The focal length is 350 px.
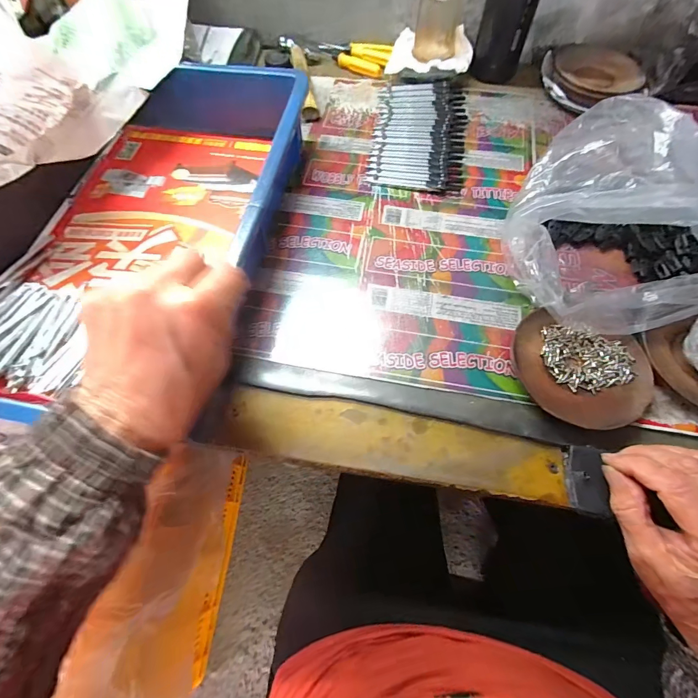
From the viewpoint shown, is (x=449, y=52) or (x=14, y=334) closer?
(x=14, y=334)

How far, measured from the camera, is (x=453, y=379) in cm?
31.5

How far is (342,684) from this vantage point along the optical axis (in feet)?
1.04

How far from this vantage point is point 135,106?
0.38 m

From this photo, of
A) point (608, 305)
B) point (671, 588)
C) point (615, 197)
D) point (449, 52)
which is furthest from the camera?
point (449, 52)

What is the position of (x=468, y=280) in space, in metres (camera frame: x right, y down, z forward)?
(0.125, -0.072, 0.364)

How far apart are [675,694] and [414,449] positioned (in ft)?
0.81

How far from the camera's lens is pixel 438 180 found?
41.6 cm

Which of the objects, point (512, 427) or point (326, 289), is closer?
point (512, 427)

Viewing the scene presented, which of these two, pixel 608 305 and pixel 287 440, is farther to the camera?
pixel 608 305

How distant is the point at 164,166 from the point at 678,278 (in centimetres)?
57.7

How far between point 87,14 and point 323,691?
734 mm

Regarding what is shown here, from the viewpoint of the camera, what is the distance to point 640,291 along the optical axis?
13.20 inches

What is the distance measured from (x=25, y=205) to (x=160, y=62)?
22.0cm

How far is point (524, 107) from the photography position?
0.48 m

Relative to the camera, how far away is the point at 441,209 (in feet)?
1.34

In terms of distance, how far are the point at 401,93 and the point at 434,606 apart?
66.8cm

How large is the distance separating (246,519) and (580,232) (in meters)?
0.87

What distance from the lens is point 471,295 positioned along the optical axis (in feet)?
1.17

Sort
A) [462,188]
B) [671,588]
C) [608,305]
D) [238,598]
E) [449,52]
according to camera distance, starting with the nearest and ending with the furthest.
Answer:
[671,588] < [608,305] < [462,188] < [449,52] < [238,598]

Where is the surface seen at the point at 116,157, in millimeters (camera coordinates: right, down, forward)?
(-302, -249, 451)

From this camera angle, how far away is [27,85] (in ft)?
0.94

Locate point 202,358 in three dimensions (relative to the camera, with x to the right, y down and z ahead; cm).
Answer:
(-7.4, 0.5, 17.6)
